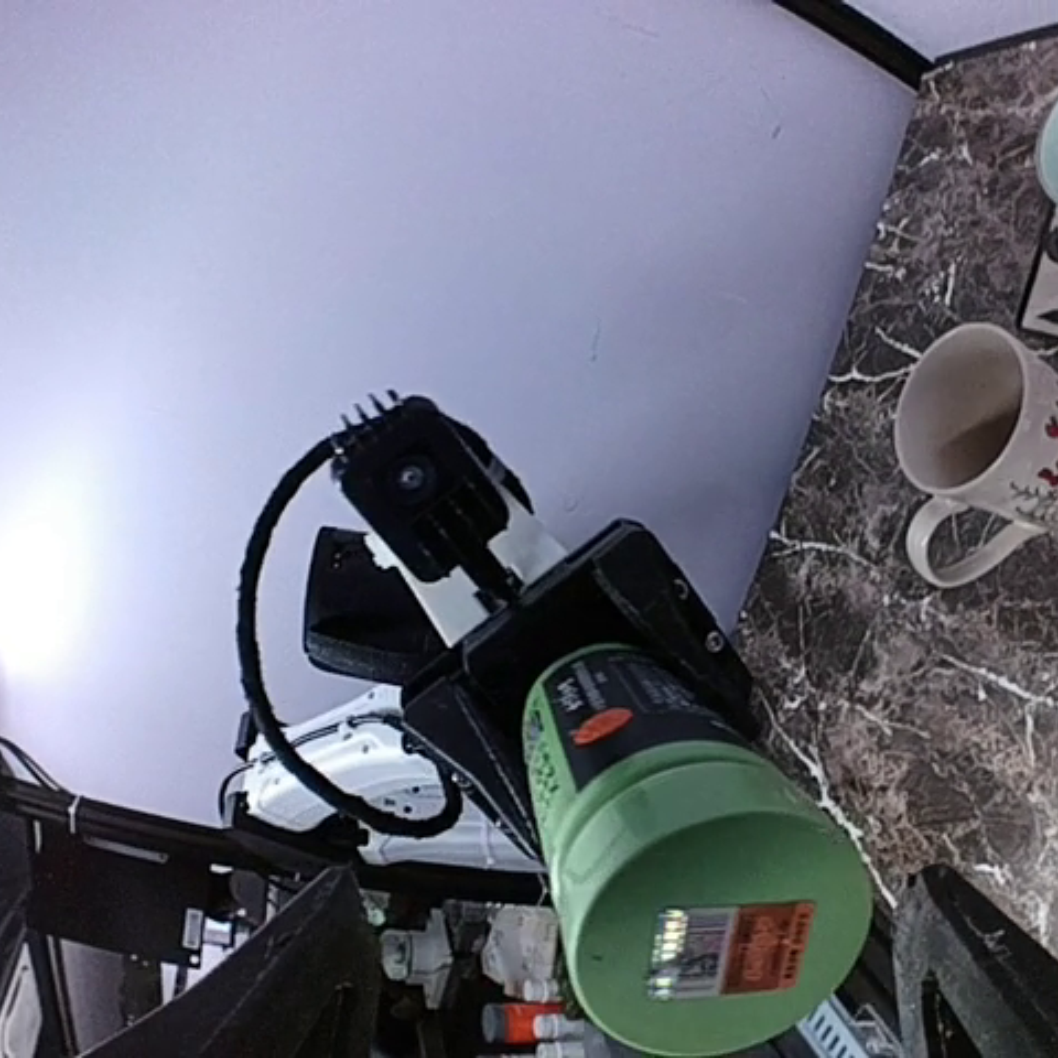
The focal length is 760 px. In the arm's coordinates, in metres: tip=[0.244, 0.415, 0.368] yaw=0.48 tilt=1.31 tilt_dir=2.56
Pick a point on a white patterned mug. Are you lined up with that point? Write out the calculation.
White patterned mug: at (979, 435)
Spot straight below the gripper: (735, 914)
Error right in the picture ≈ -0.082 m (as if seen from straight overhead; perspective puts the point's pixel right of the landing spot)
Error up in the picture ≈ 0.247 m
Picture right, in the arm's axes = (cos(yaw), sin(yaw)) = (cos(0.48), sin(0.48)) = (0.887, 0.462)
Picture up, in the arm's axes = (-sin(yaw), cos(yaw)) = (-0.462, 0.887)
Move = error right × picture right + error up × picture up = -0.082 × (0.887, 0.462) + 0.247 × (-0.462, 0.887) = (-0.187, 0.181) m
New position = tip + move = (0.244, 0.415) + (-0.187, 0.181) = (0.057, 0.596) m
Distance to move = √((-0.187)² + 0.181²) = 0.260 m
Lined up (within 0.02 m)? 0.260 ≥ 0.02, so no
